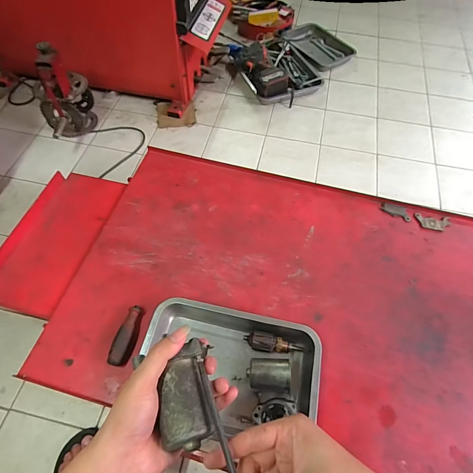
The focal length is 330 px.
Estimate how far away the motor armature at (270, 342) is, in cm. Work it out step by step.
Edges: (243, 338), (304, 349)
Real size ≈ 11.8 cm
Size in the image = √((304 - 243)² + (349 - 338)²) = 62 px
Depth = focal length · real size / size in the image = 330 · 11.8 / 62 = 62.8 cm
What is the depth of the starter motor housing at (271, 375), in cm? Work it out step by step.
Edges: (246, 374), (291, 374)
Real size ≈ 7.9 cm
Size in the image = 291 - 246 = 45 px
Depth = focal length · real size / size in the image = 330 · 7.9 / 45 = 57.9 cm
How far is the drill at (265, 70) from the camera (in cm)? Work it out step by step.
Edges: (244, 46), (281, 95)
Real size ≈ 24.3 cm
Size in the image = √((281 - 244)² + (95 - 46)²) = 61 px
Depth = focal length · real size / size in the image = 330 · 24.3 / 61 = 131.5 cm
